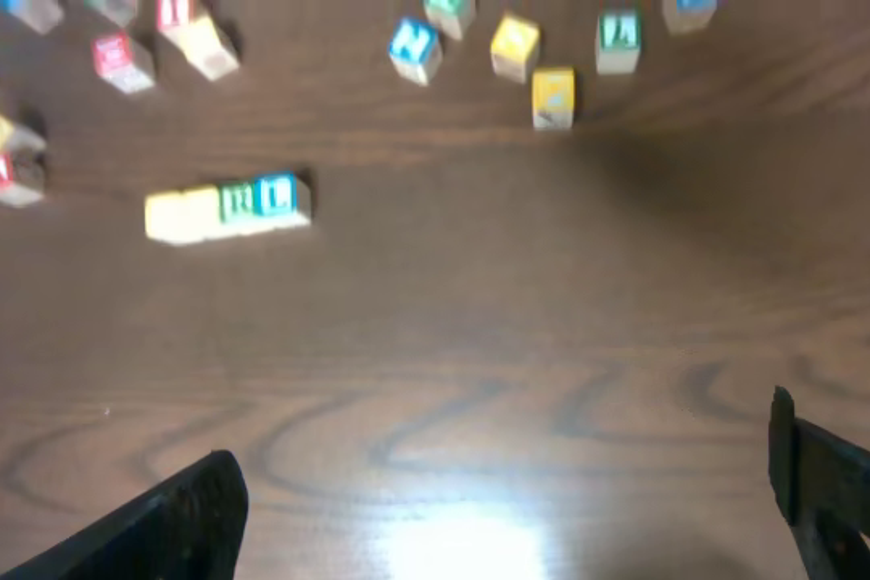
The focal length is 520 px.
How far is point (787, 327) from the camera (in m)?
0.374
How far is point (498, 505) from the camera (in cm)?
37.5
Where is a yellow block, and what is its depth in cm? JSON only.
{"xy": [516, 39], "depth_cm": 39.4}
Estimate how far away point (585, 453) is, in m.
0.375
